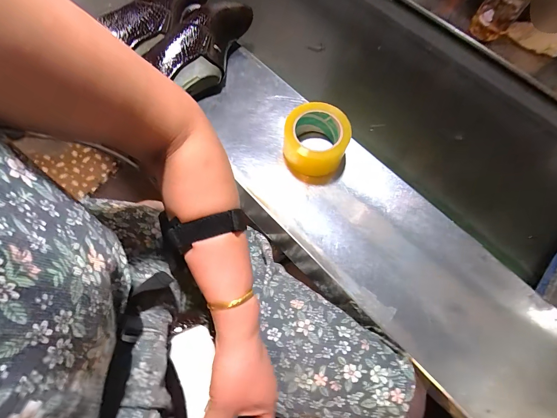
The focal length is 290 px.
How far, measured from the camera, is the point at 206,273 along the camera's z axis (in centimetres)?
28.6

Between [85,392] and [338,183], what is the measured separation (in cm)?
43.8

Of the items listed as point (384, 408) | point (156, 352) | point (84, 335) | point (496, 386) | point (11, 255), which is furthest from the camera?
point (496, 386)

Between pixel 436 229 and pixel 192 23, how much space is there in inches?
21.72

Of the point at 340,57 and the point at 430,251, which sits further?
the point at 340,57

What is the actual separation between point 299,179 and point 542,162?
648 millimetres

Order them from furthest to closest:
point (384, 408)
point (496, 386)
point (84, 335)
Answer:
point (496, 386) > point (384, 408) > point (84, 335)

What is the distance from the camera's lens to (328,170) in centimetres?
51.2

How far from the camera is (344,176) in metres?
0.527

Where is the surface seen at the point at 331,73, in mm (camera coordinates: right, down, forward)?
(194, -496, 1078)

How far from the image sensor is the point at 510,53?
2.644 ft

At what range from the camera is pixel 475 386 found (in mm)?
414

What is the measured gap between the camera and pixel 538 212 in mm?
556

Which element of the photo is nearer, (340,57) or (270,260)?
(270,260)

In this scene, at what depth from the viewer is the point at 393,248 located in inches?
19.03

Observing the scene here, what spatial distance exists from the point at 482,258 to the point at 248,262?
0.400 meters

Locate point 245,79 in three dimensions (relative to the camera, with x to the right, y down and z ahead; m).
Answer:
(-0.069, -0.270, 0.613)

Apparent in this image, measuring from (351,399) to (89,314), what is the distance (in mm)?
323

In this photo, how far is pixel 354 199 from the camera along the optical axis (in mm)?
515

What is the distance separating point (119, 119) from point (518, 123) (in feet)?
2.942

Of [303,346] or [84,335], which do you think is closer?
[84,335]

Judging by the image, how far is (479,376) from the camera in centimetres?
41.9

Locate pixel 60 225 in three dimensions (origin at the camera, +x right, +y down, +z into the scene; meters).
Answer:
(-0.138, 0.010, 0.186)
